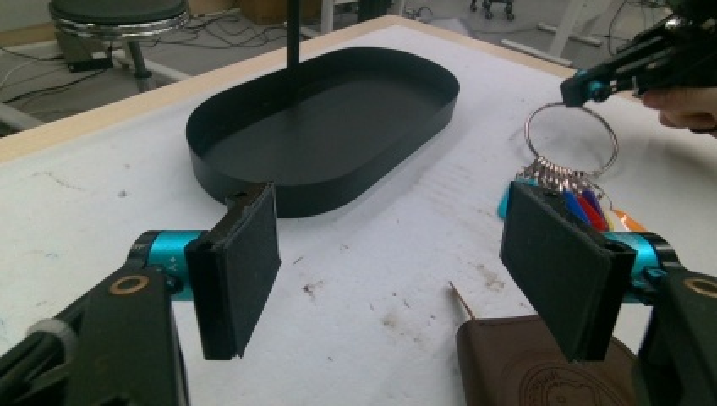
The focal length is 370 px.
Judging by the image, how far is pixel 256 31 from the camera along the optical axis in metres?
2.29

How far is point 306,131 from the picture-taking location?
34.3 centimetres

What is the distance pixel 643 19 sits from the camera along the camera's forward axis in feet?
9.76

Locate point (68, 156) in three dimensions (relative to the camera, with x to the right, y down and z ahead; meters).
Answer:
(-0.227, -0.037, 0.285)

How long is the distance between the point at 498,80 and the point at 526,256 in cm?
44.3

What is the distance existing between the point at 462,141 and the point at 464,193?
0.08m

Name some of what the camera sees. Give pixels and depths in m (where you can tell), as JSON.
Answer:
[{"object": "pouch", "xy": [523, 373], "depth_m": 0.166}, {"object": "tray", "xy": [220, 170]}]

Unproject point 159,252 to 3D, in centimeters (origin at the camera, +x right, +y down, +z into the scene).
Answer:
(-4.3, 1.1, 8.0)

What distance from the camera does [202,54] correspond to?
1942 millimetres

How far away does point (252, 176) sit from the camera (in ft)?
0.94

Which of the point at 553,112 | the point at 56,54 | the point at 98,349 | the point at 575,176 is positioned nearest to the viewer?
the point at 98,349

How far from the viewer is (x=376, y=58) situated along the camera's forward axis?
43.9 cm

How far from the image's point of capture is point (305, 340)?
193mm

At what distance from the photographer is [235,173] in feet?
0.95

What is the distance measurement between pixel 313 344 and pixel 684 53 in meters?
0.38

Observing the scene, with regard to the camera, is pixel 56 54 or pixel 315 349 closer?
pixel 315 349

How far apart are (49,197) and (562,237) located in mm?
310

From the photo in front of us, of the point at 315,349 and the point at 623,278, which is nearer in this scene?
the point at 623,278
